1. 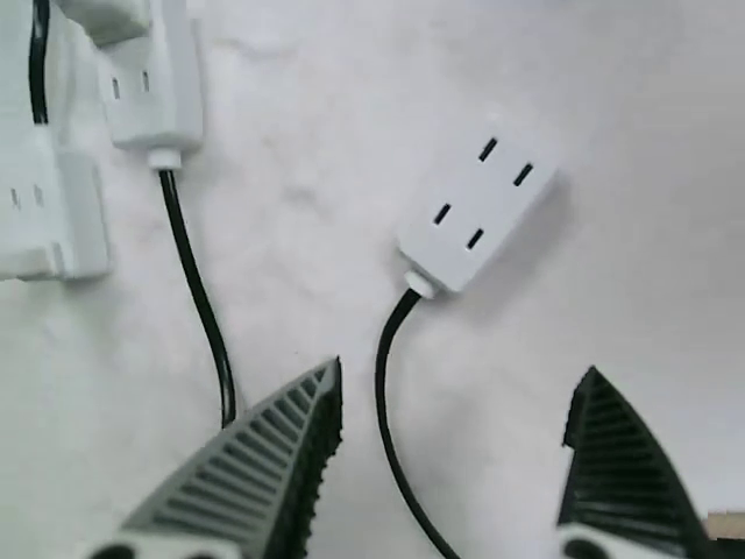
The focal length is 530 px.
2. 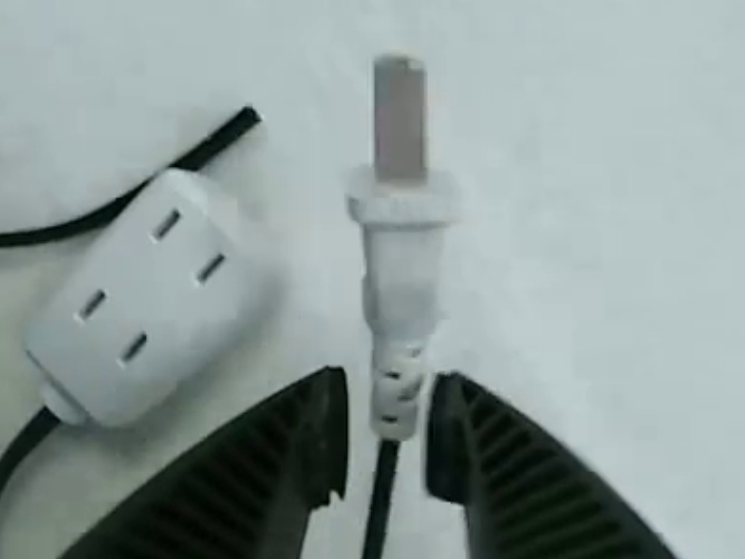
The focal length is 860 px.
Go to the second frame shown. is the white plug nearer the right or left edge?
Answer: left
